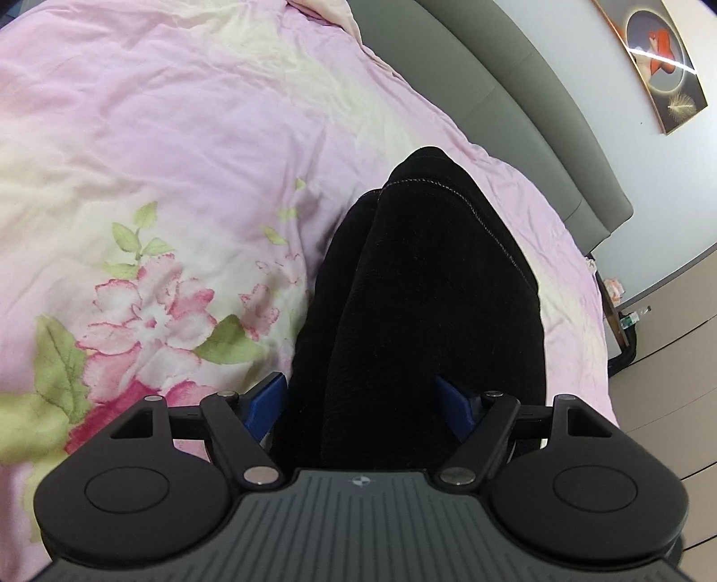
- camera distance difference pixel column 586, row 294 vs pixel column 112, row 411: 87 cm
- pixel column 243, row 277 z distance from camera: 21 cm
- range pixel column 612, row 471 to pixel column 112, row 411: 19 cm
- pixel column 612, row 471 or pixel column 502, row 79 in front: pixel column 612, row 471
- depth at pixel column 304, row 205: 29 cm
- camera depth of pixel column 117, row 386: 13 cm
